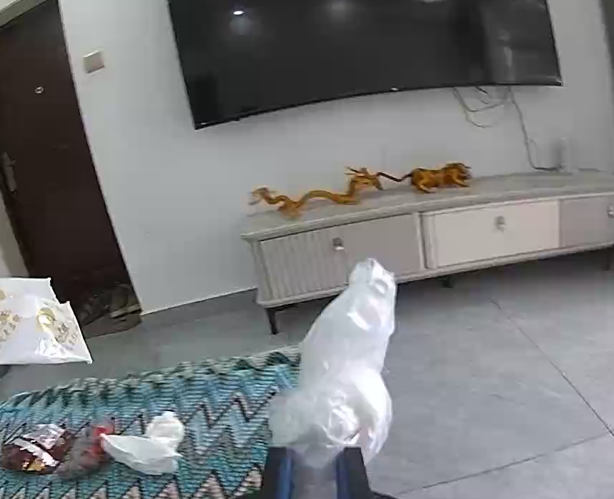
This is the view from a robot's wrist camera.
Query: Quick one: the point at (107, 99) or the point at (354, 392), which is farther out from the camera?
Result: the point at (107, 99)
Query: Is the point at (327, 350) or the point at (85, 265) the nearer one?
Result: the point at (327, 350)
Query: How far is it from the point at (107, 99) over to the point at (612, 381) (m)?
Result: about 2.09 metres
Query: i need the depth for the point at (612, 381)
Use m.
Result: about 0.99 metres
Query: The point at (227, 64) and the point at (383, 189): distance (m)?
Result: about 0.79 metres
